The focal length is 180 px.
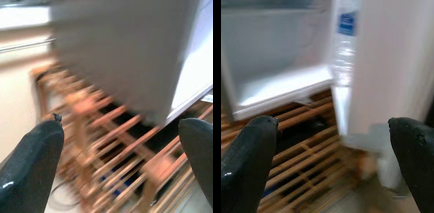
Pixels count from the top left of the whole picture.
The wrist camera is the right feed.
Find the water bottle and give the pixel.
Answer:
(345, 45)

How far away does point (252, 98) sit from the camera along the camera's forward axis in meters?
0.432

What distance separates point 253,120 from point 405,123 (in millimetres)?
73

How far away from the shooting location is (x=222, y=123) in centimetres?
41.3

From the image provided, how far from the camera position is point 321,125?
0.656 meters

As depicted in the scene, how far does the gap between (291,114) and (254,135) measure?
0.401 metres

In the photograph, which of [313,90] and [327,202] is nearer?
[313,90]

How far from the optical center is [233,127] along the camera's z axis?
0.410 meters

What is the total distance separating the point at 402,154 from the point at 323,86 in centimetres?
47.2

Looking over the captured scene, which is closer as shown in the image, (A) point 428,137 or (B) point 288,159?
(A) point 428,137

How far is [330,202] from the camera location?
886 millimetres

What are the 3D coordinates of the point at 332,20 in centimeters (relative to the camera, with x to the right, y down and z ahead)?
(1.6, -25.4, 52.6)

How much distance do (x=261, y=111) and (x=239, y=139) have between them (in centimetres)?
39.9

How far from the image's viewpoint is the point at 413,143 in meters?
0.079

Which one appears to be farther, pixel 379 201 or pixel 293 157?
pixel 379 201

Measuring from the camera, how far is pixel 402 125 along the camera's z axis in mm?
89

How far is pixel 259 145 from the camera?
0.232 ft

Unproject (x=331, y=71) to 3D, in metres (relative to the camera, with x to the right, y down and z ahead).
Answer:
(0.013, -0.117, 0.591)
